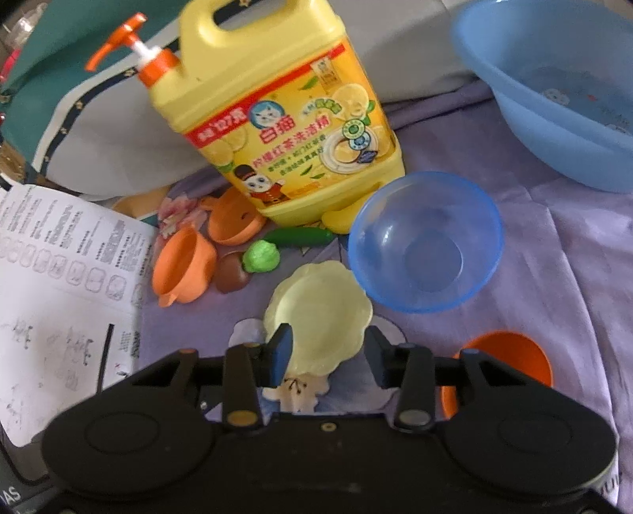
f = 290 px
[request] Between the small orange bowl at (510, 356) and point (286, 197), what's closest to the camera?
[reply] small orange bowl at (510, 356)
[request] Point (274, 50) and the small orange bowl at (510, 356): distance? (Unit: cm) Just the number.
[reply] 23.3
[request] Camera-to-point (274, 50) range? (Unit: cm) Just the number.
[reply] 14.5
